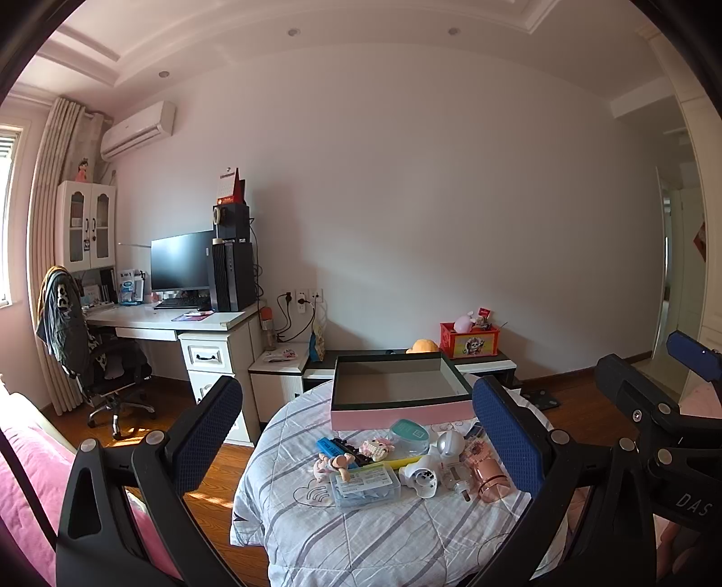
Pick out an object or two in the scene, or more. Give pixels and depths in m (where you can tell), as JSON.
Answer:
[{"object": "white round gadget", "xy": [422, 476], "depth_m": 0.324}, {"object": "clear plastic case", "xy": [364, 486]}, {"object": "teal lid", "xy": [408, 433], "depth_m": 0.408}, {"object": "pink bottle", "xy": [489, 473], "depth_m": 0.285}, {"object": "round table", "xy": [384, 532], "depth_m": 0.240}, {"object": "desk", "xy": [167, 323], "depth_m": 1.159}]

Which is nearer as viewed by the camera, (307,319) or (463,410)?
(463,410)

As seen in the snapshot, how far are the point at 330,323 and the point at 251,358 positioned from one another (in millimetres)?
518

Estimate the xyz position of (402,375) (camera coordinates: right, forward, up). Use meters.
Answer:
(0.119, 0.677, -0.196)

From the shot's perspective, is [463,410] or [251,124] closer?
[463,410]

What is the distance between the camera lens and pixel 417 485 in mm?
314

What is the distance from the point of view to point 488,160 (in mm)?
1490

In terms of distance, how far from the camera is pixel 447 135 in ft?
4.845

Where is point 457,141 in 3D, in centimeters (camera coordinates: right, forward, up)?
(65.3, 148.0, 99.4)

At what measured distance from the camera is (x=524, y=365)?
1.686 m

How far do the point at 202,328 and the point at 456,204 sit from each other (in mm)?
1548

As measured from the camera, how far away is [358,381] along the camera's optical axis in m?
0.646

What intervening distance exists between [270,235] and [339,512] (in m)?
1.548

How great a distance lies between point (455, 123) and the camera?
1.461 m

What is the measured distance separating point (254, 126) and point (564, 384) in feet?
9.614

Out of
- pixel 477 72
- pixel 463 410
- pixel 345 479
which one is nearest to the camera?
pixel 345 479

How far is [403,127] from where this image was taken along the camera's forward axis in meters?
1.478

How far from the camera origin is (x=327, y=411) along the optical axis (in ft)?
1.733
